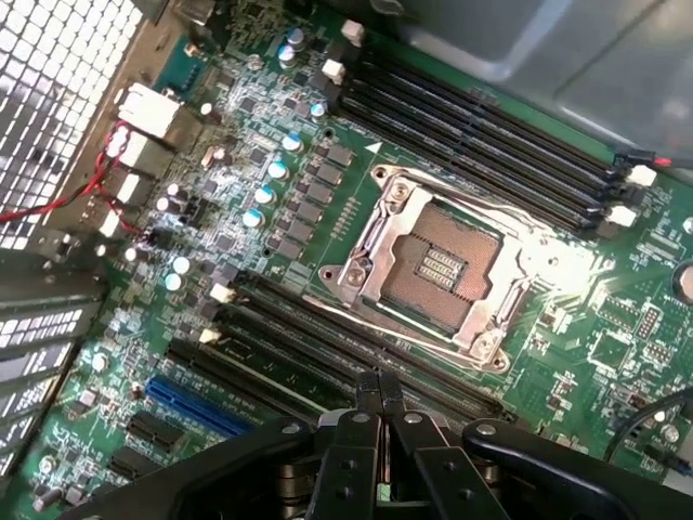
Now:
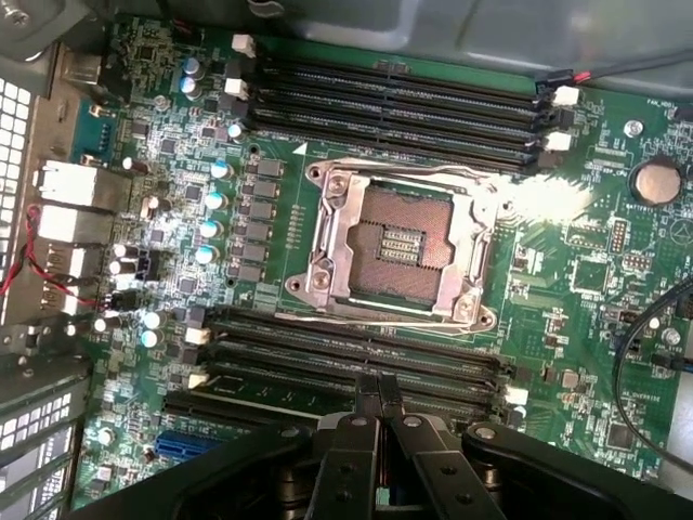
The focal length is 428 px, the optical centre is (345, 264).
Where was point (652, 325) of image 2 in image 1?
[657, 417]
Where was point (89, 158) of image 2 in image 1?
[169, 93]
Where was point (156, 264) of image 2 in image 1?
[201, 213]
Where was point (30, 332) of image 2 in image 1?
[65, 240]
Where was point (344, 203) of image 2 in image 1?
[401, 211]
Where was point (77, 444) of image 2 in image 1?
[69, 361]
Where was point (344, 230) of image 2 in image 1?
[393, 236]
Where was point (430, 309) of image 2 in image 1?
[450, 336]
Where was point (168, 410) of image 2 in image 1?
[170, 356]
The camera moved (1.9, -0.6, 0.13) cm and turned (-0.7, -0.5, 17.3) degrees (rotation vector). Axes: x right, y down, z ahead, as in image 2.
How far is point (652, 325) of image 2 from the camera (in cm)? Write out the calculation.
In image 1: (657, 417)
Lens distortion: small
Corrected for the turn = (657, 417) rotated by (0.7, 0.5, -17.3) degrees = (693, 312)
Disparity in x = 693 - 652 = 41 px
Pixels from centre = 693 - 345 = 348 px
Depth = (focal length × move right - pixels from centre × move ahead) / disparity = (428 × 1.9 - 348 × 0.13) / 41 = (813.2 - 45.24) / 41 = 767.96 / 41 = 18.7 cm
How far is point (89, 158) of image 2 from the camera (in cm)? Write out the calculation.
In image 1: (169, 93)
Lens distortion: small
Corrected for the turn = (169, 93) rotated by (0.7, 0.5, -17.3) degrees = (129, 147)
Disparity in x = 129 - 89 = 40 px
Pixels from centre = 129 - 345 = -216 px
Depth = (focal length × move right - pixels from centre × move ahead) / disparity = (428 × 1.9 - (-216) × 0.13) / 40 = (813.2 - (-28.08)) / 40 = 841.28 / 40 = 21.0 cm
